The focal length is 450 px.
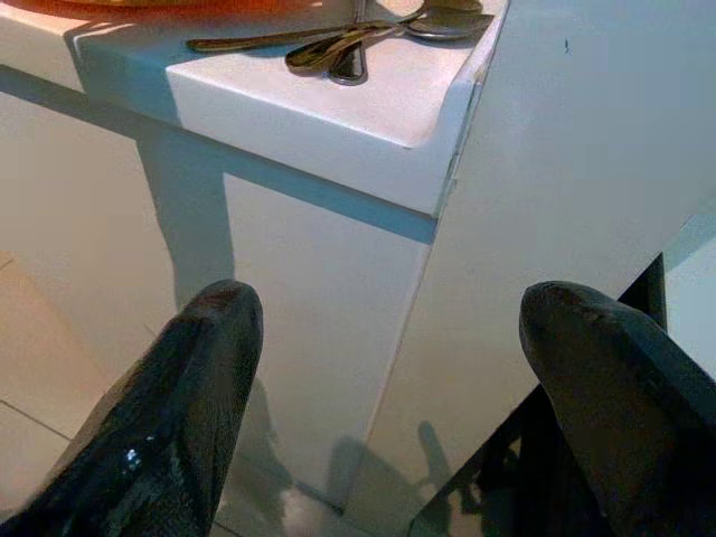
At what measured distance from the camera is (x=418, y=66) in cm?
24.8

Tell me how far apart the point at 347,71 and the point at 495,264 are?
126mm

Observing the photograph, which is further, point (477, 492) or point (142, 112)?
point (477, 492)

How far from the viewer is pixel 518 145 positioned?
0.584ft

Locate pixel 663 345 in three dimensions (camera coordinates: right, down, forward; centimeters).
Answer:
(4.8, 1.3, 7.1)

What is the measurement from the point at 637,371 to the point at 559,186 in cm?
12.8

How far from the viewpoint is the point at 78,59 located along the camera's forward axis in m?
0.265

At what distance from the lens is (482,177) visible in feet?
0.640

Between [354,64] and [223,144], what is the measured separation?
8.9cm

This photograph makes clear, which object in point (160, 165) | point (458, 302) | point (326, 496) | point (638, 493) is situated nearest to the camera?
point (638, 493)

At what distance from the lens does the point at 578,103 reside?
0.157m

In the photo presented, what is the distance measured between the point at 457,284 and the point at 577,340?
0.163 metres

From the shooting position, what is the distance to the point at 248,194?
0.287 metres

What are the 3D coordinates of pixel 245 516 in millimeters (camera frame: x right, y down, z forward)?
(-187, 427, 758)

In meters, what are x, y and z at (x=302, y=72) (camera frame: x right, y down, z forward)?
(-0.029, -0.101, 0.239)

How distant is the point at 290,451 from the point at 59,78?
1.775 ft

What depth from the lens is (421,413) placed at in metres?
0.365

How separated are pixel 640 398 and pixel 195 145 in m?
0.272

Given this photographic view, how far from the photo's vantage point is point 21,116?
350 millimetres

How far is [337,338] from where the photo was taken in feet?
1.164

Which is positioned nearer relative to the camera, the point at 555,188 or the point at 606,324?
the point at 606,324

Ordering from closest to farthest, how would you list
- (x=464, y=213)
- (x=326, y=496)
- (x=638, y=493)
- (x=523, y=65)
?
(x=638, y=493), (x=523, y=65), (x=464, y=213), (x=326, y=496)

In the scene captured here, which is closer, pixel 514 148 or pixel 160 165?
pixel 514 148
